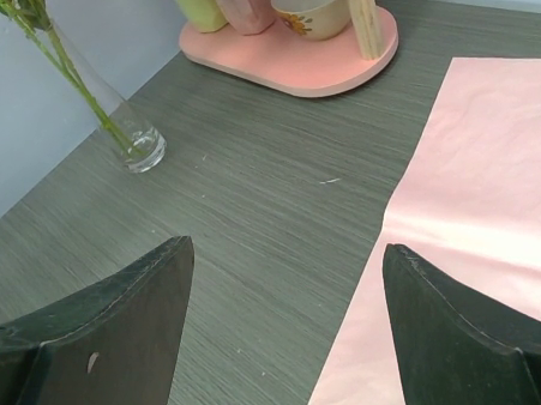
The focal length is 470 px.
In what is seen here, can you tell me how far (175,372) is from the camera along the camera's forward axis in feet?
1.46

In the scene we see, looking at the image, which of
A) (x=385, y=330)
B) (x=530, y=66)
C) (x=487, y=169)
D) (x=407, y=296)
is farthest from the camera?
(x=530, y=66)

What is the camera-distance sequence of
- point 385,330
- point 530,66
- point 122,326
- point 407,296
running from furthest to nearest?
point 530,66, point 385,330, point 407,296, point 122,326

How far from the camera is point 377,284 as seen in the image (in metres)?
0.42

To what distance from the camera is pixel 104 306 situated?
0.303ft

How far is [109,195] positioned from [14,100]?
0.24 meters

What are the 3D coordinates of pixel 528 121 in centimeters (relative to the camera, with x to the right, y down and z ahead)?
(26.2, -8.2, 46.0)

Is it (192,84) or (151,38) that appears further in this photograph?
(151,38)

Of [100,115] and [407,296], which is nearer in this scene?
[407,296]

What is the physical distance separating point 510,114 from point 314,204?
8.83 inches

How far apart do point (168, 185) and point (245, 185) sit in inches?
4.46

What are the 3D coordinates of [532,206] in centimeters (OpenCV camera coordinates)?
(23.3, 0.4, 40.4)

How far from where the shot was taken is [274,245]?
0.49 metres

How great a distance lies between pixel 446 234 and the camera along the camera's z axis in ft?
1.38

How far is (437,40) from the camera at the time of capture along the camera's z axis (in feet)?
1.92

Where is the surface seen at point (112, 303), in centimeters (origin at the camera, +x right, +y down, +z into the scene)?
(-3.1, 2.0, 9.3)

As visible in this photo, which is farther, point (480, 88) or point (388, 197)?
point (480, 88)

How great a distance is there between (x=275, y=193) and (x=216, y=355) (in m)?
0.19

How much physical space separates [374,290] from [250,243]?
0.15 metres

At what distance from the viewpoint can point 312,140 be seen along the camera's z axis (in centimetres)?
56.1

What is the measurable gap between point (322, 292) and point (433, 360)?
1.127 ft

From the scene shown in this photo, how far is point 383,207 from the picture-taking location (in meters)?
0.47

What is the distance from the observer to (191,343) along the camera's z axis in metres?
0.46
